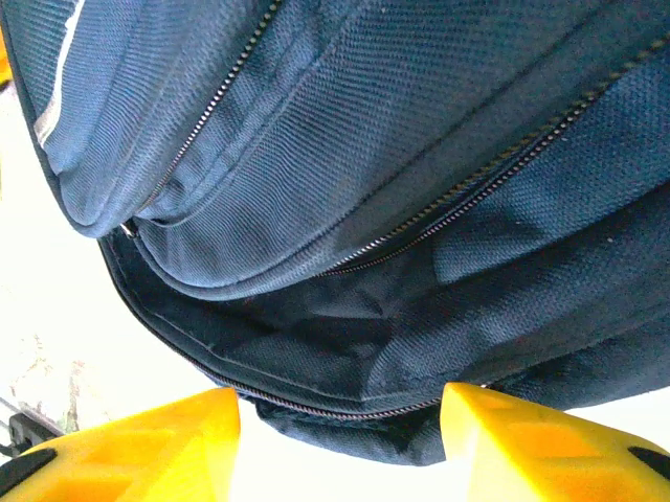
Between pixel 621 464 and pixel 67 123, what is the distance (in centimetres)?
17.1

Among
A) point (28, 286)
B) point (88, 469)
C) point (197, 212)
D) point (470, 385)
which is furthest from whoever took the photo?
point (28, 286)

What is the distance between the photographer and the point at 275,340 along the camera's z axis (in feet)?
0.467

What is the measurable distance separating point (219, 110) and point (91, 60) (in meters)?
0.046

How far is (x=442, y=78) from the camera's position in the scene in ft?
0.263

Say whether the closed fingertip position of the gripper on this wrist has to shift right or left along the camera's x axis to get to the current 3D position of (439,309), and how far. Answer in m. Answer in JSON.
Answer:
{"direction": "right", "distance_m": 0.027}

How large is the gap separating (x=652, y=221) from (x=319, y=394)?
9.5cm

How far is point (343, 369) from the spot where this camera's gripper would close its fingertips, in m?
0.033

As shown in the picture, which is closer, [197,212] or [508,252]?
[508,252]

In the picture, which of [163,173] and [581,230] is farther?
[163,173]

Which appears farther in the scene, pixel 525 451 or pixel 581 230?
pixel 581 230

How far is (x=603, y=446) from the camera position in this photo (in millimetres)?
63

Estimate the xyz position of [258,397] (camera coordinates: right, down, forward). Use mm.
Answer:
(-27, 51, 142)

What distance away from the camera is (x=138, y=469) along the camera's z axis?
0.061m

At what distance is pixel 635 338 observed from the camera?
0.319 ft

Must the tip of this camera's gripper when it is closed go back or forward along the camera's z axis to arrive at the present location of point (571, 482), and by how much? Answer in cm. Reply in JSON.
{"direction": "back", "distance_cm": 3.5}

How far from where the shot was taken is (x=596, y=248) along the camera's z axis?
8.8cm

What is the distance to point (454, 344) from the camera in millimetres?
106

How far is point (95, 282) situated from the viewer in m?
0.329

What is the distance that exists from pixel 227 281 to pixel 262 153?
43 millimetres

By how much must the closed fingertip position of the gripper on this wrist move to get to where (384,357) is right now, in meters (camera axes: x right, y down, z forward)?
(0.013, -0.005, 0.025)

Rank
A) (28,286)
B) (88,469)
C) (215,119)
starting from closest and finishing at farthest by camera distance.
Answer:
(88,469)
(215,119)
(28,286)

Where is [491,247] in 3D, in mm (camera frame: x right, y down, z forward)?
(39, -1, 103)

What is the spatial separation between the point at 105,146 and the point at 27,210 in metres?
0.329

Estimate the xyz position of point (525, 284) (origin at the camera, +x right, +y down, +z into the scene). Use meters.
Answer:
(0.045, 0.008, 0.097)

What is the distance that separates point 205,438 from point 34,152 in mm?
395

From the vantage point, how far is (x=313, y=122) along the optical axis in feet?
0.322
